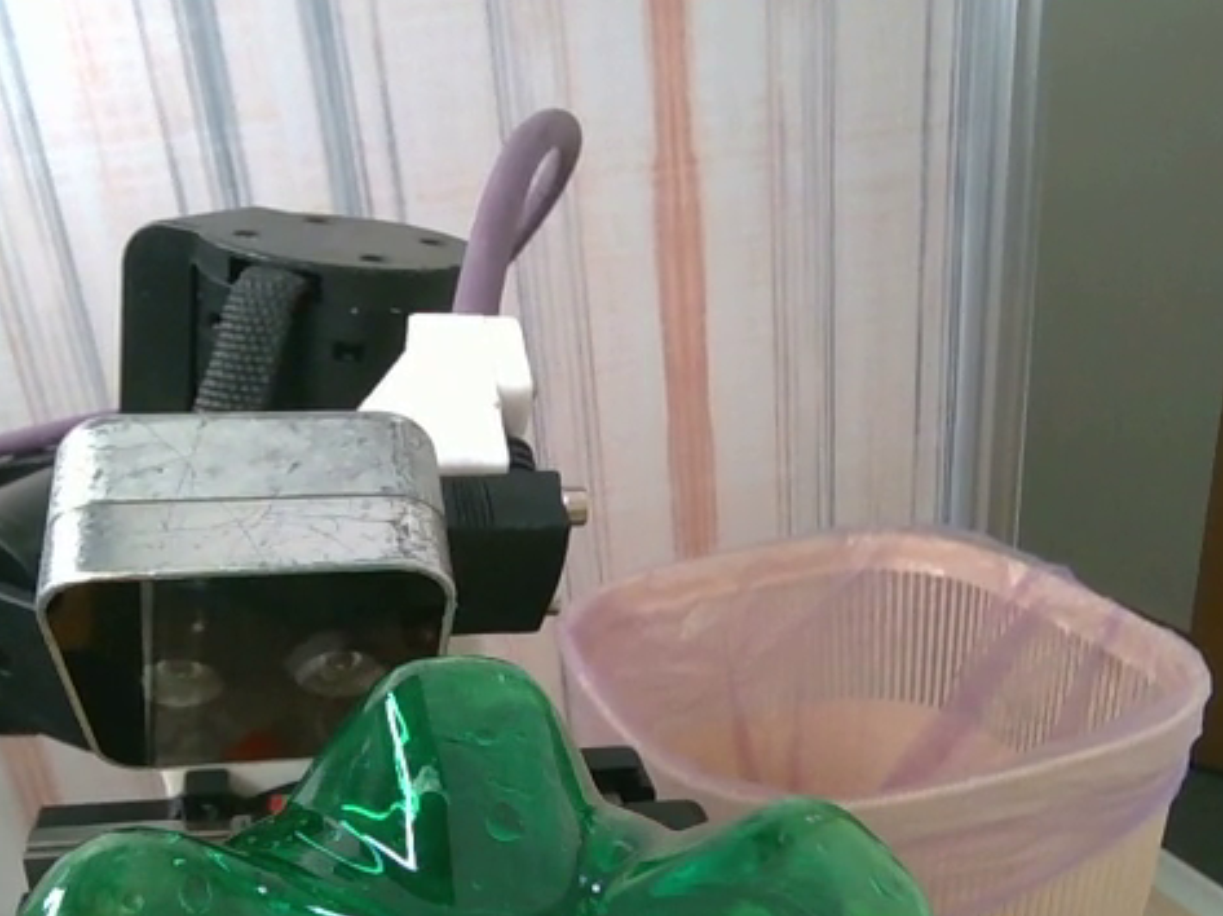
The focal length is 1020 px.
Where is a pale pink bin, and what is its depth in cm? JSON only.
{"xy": [934, 681], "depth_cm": 58.8}
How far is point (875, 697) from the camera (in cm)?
61.3
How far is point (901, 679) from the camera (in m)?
0.601
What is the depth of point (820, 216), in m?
0.732
